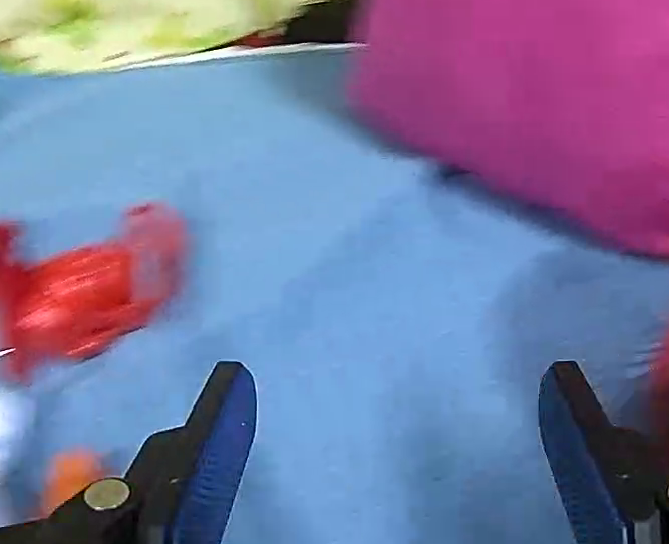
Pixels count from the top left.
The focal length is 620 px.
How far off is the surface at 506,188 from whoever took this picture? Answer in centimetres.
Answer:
around 49.5 centimetres
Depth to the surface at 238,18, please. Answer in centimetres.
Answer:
around 83.7 centimetres
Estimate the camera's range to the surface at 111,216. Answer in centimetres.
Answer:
around 45.9 centimetres
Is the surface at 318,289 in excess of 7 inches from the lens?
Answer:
yes
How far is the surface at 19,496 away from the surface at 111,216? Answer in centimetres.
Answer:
around 24.5 centimetres
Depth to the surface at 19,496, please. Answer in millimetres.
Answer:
around 273 millimetres
